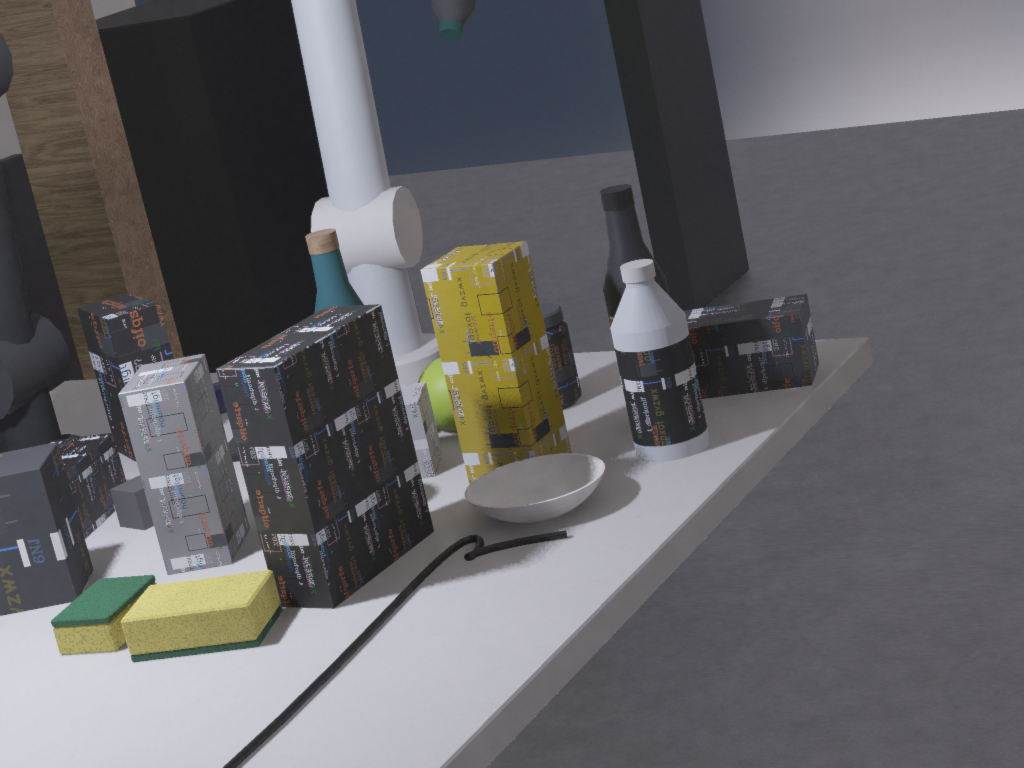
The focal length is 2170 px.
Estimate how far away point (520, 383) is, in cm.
194.8
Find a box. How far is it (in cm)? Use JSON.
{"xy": [753, 346], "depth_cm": 208.2}
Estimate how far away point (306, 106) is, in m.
4.748
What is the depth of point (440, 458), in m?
2.100
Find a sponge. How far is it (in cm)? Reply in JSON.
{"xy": [202, 616], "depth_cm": 173.6}
